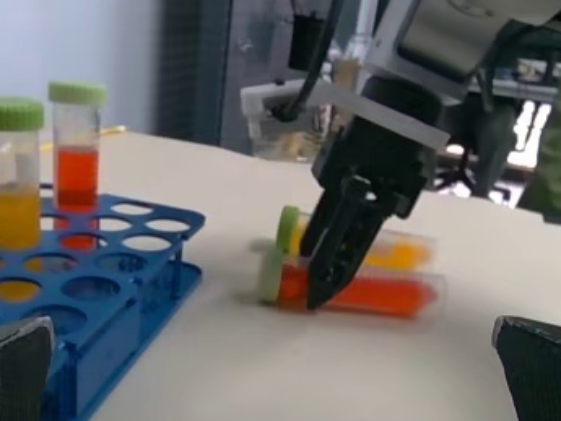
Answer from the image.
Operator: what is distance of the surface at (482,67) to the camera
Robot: The depth is 379 mm.
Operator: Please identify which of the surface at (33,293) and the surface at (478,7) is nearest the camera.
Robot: The surface at (33,293) is closest.
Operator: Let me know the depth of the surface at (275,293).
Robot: 393 mm.
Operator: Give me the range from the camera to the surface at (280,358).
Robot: 336 mm, roughly.
